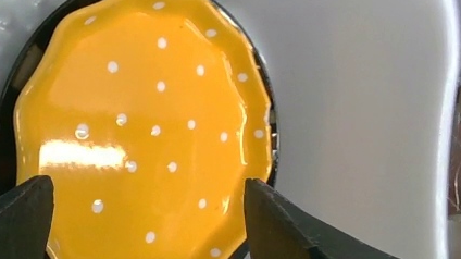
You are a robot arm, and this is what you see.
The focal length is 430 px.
Q: How much do the fingers need to go left or right to get in line with the orange scalloped plate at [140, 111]?
A: Left by 0.010 m.
Q: find the forward offset of the orange scalloped plate from the fingertips along the approach axis
A: 0.097 m.
